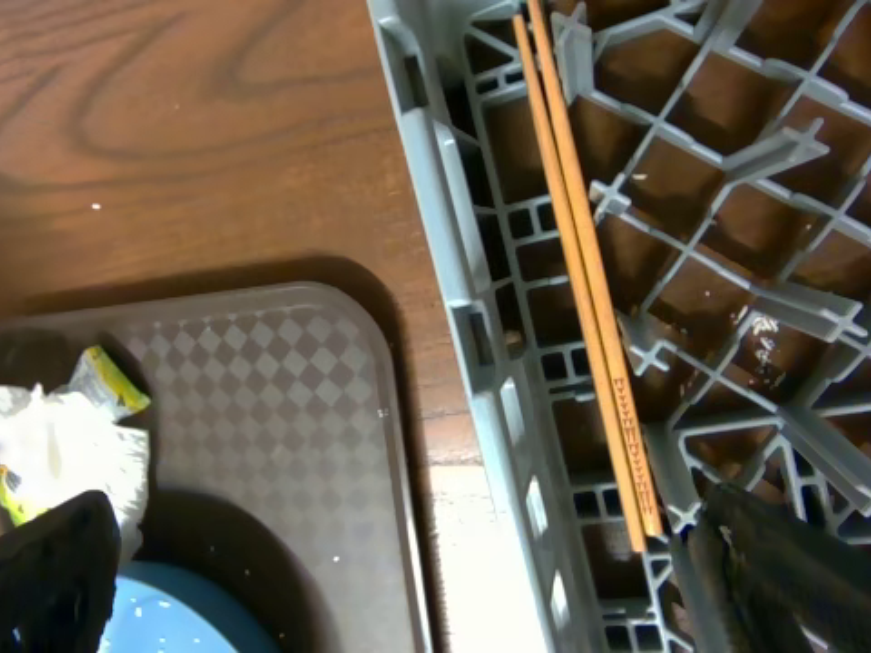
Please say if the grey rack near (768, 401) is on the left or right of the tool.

right

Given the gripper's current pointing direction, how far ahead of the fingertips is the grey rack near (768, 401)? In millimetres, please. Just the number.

136

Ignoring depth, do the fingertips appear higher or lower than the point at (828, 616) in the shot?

higher

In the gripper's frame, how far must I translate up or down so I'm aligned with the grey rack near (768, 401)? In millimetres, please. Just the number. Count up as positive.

-59

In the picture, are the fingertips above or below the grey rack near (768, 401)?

below

